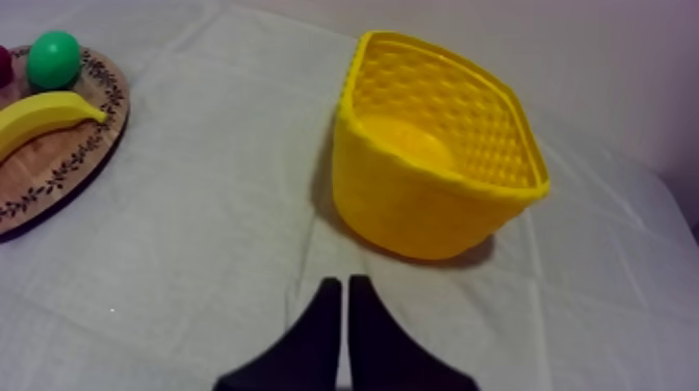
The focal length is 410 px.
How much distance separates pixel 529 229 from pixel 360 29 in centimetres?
39.0

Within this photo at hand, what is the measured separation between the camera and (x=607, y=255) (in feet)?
1.400

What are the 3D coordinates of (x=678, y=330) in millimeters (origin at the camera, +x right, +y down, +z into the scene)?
(398, 167, 371)

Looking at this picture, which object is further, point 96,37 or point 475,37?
point 475,37

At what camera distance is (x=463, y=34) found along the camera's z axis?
0.577m

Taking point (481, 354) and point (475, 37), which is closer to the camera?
point (481, 354)

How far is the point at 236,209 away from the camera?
319 mm

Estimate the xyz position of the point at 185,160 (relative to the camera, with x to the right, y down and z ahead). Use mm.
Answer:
(-156, -33, 337)

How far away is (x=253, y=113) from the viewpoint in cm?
40.7

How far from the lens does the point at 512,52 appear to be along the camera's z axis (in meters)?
0.582

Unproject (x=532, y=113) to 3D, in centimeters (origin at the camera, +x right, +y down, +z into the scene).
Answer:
(28.3, -13.8, 61.8)

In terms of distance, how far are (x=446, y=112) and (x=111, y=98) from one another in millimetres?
360

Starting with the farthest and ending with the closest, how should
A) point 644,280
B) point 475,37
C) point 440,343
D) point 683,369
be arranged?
1. point 475,37
2. point 644,280
3. point 683,369
4. point 440,343

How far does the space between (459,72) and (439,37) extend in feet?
0.675

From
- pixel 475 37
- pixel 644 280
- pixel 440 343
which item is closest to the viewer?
pixel 440 343

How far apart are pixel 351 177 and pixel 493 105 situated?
21.0cm

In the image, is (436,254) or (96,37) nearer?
(436,254)

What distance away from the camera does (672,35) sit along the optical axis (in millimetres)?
499

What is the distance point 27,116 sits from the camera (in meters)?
0.263

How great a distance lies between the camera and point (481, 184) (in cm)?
26.0

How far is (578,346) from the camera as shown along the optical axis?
12.58 inches

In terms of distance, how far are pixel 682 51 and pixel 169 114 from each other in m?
0.792

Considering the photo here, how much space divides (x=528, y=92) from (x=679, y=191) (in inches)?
17.43
